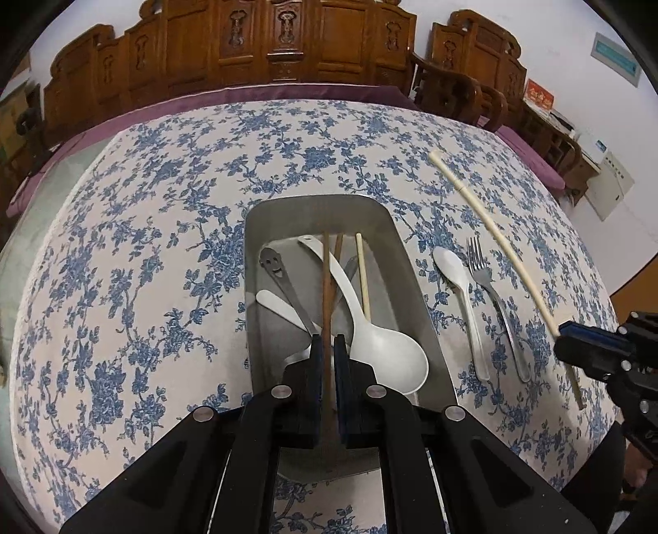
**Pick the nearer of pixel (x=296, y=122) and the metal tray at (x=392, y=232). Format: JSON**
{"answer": "metal tray at (x=392, y=232)"}

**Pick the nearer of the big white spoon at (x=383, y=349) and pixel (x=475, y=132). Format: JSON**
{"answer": "big white spoon at (x=383, y=349)"}

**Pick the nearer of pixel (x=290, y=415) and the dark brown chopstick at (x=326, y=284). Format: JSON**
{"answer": "pixel (x=290, y=415)"}

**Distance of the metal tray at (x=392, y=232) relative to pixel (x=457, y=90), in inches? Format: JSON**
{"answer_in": 32.0}

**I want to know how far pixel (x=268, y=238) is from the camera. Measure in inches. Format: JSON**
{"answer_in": 9.3}

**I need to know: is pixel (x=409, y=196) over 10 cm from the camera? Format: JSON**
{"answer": true}

